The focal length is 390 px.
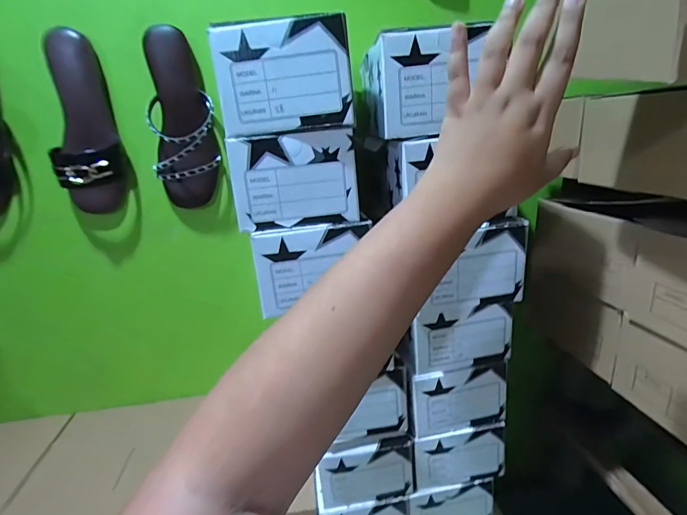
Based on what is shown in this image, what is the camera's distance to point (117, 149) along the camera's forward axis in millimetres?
564

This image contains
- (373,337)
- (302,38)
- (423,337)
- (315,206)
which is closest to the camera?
(373,337)

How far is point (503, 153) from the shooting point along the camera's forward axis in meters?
0.241

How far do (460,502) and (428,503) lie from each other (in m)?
0.050

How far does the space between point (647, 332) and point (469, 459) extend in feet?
0.873

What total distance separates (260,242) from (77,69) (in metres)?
0.401

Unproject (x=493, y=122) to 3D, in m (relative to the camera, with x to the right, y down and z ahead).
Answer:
(0.096, -0.086, 0.246)

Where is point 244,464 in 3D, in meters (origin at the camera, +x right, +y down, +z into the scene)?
(-0.050, 0.104, 0.195)

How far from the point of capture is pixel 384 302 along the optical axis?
8.70 inches

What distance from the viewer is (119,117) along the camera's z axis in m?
0.581

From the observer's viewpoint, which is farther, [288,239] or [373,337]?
[288,239]

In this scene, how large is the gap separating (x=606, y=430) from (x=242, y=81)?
904mm

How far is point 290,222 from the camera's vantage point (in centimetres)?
38.2

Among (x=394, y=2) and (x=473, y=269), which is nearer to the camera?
(x=473, y=269)

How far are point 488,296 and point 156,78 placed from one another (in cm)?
52.0

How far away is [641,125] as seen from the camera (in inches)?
15.22

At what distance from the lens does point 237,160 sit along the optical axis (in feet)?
1.163

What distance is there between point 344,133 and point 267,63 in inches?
3.52

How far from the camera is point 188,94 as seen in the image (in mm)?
574

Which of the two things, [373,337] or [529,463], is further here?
[529,463]

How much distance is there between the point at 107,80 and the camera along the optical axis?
22.22 inches

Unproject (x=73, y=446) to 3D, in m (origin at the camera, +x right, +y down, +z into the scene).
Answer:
(-0.458, 0.323, 0.657)

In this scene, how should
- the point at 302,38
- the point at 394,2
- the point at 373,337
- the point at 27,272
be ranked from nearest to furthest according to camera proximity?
the point at 373,337 < the point at 302,38 < the point at 394,2 < the point at 27,272
